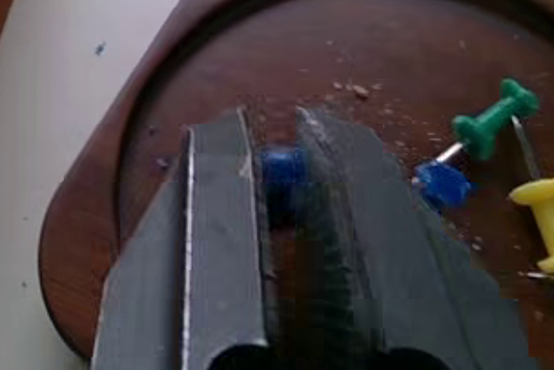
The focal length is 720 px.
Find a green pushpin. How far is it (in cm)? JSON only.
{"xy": [476, 132], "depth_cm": 11.0}
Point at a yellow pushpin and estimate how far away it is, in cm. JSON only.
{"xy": [540, 194], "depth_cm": 10.6}
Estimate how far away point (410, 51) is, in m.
0.12
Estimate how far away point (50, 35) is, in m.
0.14
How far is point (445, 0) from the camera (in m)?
0.12
